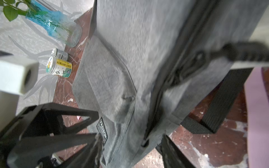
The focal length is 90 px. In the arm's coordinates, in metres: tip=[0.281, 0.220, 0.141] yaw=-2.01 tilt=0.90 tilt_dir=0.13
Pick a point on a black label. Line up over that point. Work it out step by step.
Black label: pixel (102, 131)
Spot straight below the gripper: (166, 124)
Gap right in the picture ≈ -0.115 m
Gap up in the picture ≈ -0.014 m
Picture right, in the arm's axes = (cos(yaw), sin(yaw)) = (cos(-2.01), sin(-2.01)) = (-0.425, -0.905)
Picture up, in the arm's axes = (-sin(yaw), cos(yaw)) = (0.905, -0.425)
Move = gap right * picture right + gap up * picture up = -0.115 * (-0.425, -0.905) + (-0.014) * (0.905, -0.425) = (0.036, 0.110) m
Target = tip + move = (0.281, 0.220) + (0.036, 0.110) = (0.317, 0.330) m
Length of the move = sqrt(0.036^2 + 0.110^2) = 0.116 m
Lined up already (within 0.02 m)? 0.116 >= 0.02, so no
